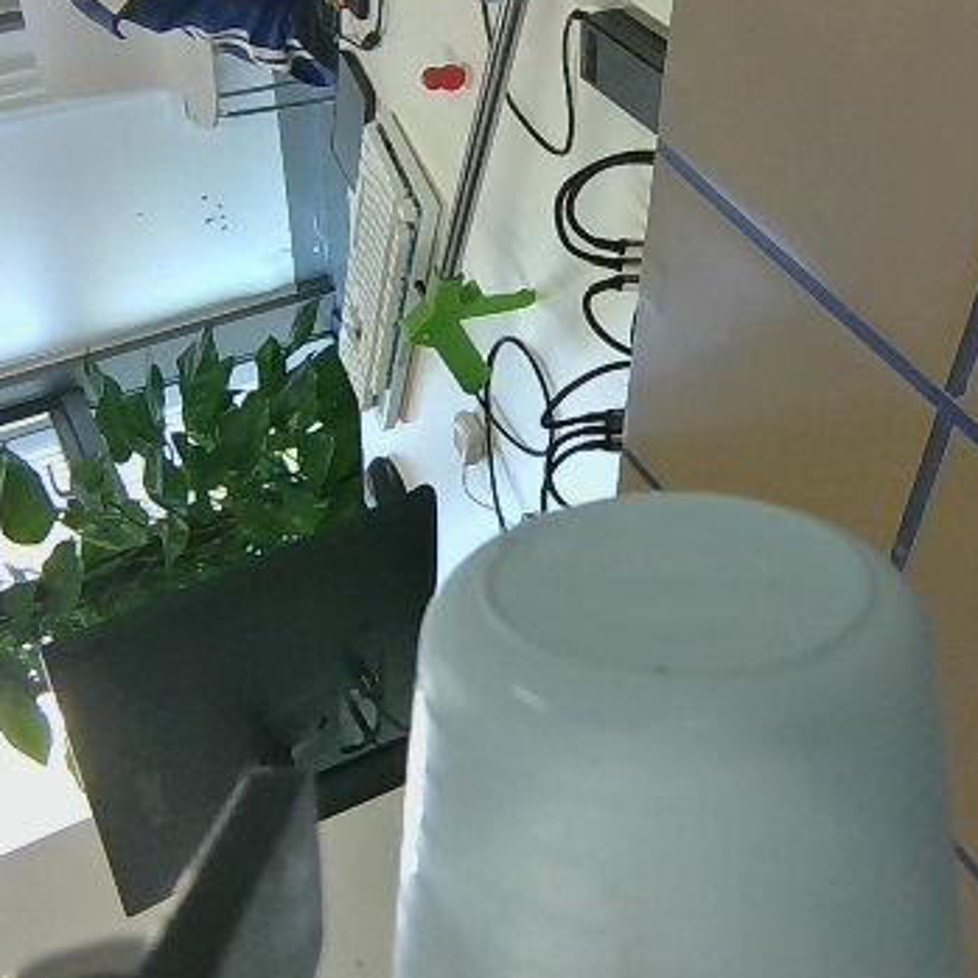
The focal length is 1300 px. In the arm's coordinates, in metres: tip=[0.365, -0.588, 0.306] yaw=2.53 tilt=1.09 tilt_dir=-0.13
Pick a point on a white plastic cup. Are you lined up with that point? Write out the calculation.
White plastic cup: at (676, 788)
Spot straight below the gripper: (708, 805)
Error right in the image ~ 0.013 m (measured parallel to the ground, though from here the point appears left of the landing spot)
Error up in the image ~ 0.024 m
Image right, in the arm's axes = (cos(yaw), sin(yaw)) = (cos(2.53), sin(2.53)) = (-0.819, 0.574)
Image up, in the arm's axes = (-sin(yaw), cos(yaw)) = (-0.574, -0.819)
Move = error right * image right + error up * image up = 0.013 * (-0.819, 0.574) + 0.024 * (-0.574, -0.819) = (-0.024, -0.012) m
Goal = tip + move = (0.365, -0.588) + (-0.024, -0.012) = (0.341, -0.600) m
Distance to move = sqrt((-0.024)**2 + (-0.012)**2) = 0.027 m
Lined up (within 0.02 m)? 0.027 >= 0.02, so no
